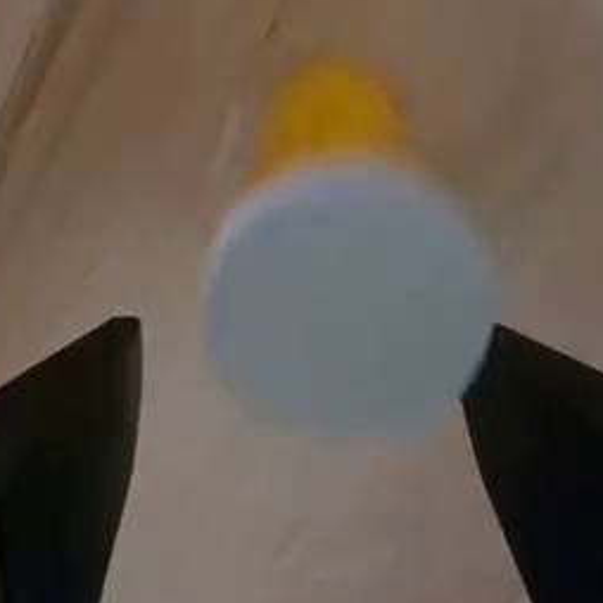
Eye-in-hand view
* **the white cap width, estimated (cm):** 3
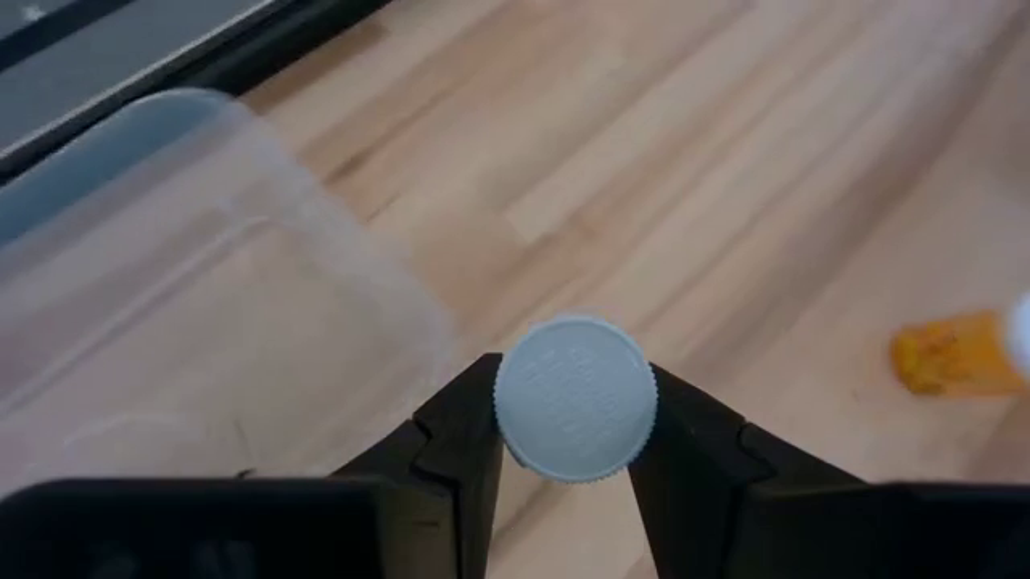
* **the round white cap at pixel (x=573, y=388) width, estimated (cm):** 3
